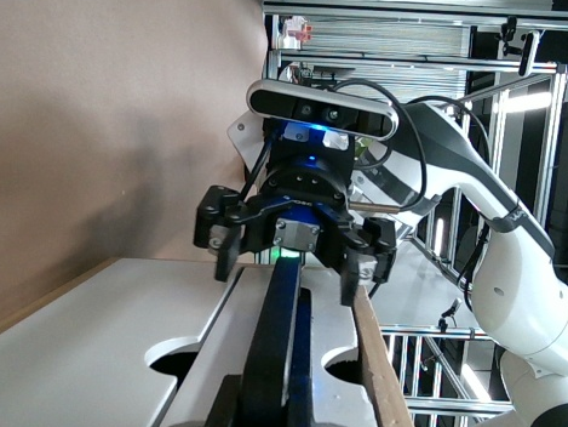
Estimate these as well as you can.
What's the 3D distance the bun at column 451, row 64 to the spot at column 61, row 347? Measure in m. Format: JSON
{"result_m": null}

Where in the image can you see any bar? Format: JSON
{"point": [285, 316]}

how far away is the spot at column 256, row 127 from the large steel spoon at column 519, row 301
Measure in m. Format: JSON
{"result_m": null}

